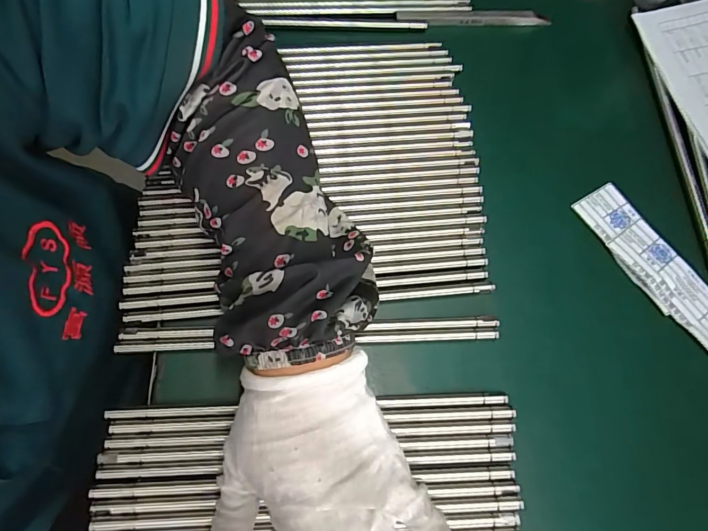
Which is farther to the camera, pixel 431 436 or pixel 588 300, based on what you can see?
pixel 588 300

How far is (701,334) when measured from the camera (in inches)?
11.86

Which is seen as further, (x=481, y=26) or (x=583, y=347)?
(x=481, y=26)

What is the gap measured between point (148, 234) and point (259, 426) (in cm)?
15.4

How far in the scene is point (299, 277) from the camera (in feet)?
0.698

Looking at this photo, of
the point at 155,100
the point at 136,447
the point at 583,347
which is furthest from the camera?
the point at 583,347

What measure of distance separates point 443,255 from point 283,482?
175 millimetres

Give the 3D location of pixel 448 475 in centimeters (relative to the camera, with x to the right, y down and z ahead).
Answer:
(5.6, 12.5, 25.8)

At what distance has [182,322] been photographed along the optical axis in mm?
270

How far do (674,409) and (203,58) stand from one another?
35.2cm

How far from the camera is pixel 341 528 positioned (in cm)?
22.3

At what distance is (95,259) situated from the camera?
0.251 meters

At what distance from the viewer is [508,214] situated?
0.318 metres

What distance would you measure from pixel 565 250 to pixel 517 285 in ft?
0.162

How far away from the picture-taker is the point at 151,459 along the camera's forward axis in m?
0.243

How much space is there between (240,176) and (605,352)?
0.266 m

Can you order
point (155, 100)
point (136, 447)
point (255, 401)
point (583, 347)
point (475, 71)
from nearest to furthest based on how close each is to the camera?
1. point (155, 100)
2. point (255, 401)
3. point (136, 447)
4. point (583, 347)
5. point (475, 71)

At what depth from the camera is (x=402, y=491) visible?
0.229 m

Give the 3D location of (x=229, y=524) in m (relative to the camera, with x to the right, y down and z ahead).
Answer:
(-0.065, 0.135, 0.219)

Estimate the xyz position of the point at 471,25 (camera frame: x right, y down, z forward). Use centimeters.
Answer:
(10.2, -20.9, 37.3)

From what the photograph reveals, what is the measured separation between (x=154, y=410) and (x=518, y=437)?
22.4cm

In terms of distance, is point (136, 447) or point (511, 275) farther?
point (511, 275)

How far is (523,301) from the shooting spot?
30.1 centimetres
